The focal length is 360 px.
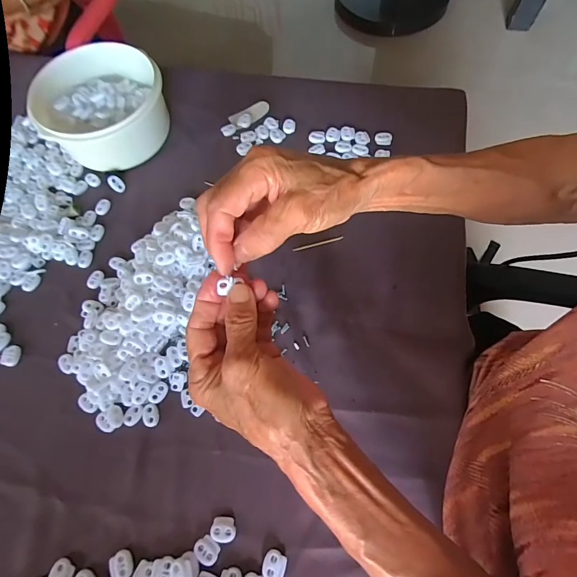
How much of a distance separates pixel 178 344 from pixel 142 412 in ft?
0.248

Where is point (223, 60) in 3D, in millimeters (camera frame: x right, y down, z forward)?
(-366, -1282, 2040)

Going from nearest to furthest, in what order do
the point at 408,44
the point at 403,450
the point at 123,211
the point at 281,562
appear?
the point at 281,562 < the point at 403,450 < the point at 123,211 < the point at 408,44

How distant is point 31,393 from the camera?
38.0 cm

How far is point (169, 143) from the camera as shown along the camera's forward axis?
50.7cm

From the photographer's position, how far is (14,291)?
0.425m

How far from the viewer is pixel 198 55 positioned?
2.002 m

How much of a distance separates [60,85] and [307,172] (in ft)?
1.473

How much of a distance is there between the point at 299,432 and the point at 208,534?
194 millimetres

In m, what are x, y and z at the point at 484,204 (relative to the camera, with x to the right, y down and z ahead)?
(0.157, -0.068, 0.291)

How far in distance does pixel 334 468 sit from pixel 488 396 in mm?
162

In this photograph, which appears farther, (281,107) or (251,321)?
(281,107)

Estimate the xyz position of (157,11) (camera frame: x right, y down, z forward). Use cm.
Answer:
(-64.0, -135.8, 177.8)

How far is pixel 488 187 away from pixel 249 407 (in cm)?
24.3

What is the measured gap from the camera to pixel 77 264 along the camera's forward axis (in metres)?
0.433

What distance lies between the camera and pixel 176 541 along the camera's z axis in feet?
1.071

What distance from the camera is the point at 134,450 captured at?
1.181ft

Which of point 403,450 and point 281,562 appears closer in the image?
point 281,562

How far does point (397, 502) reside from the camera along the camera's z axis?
0.233 m

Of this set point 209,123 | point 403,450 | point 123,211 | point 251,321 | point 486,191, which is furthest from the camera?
point 209,123

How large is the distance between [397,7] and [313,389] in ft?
4.978

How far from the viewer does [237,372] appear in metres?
0.213

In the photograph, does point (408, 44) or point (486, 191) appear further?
point (408, 44)
